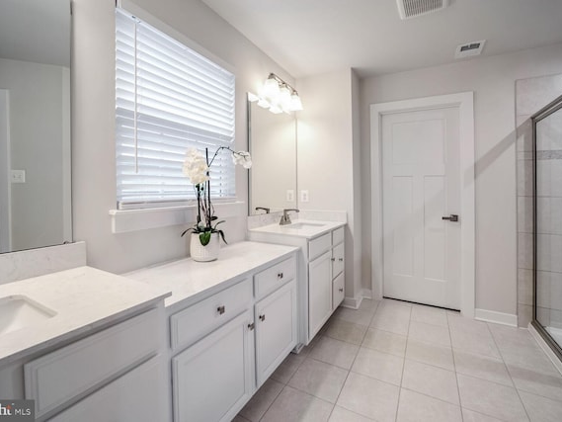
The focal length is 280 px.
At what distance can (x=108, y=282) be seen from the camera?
101cm

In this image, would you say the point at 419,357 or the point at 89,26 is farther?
the point at 419,357

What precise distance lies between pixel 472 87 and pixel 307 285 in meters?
2.36

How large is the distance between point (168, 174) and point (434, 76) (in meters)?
2.63

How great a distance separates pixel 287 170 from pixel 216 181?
1.00 m

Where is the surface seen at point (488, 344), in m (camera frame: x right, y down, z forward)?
(1.62, 1.04, 2.15)

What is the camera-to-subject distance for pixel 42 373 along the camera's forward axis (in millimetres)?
635

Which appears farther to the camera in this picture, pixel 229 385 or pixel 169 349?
pixel 229 385

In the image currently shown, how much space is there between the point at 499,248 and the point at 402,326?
1.12m

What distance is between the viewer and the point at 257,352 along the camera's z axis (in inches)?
57.5

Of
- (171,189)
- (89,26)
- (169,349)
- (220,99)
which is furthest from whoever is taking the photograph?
(220,99)

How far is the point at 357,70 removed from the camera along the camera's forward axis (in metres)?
2.79

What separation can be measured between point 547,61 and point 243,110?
2.55 metres

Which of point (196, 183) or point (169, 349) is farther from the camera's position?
point (196, 183)

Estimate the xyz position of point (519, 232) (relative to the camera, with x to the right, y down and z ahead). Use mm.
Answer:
(2073, 190, 2397)

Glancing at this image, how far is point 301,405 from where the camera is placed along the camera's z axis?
60.9 inches

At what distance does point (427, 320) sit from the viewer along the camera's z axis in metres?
2.53

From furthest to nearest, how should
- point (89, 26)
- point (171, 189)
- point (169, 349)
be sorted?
point (171, 189), point (89, 26), point (169, 349)

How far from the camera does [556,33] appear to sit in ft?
6.88

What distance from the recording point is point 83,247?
47.3 inches

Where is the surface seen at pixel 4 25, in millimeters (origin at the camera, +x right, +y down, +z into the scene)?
(-1015, -682, 1021)

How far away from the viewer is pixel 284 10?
1.84 metres

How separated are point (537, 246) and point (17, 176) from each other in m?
3.38
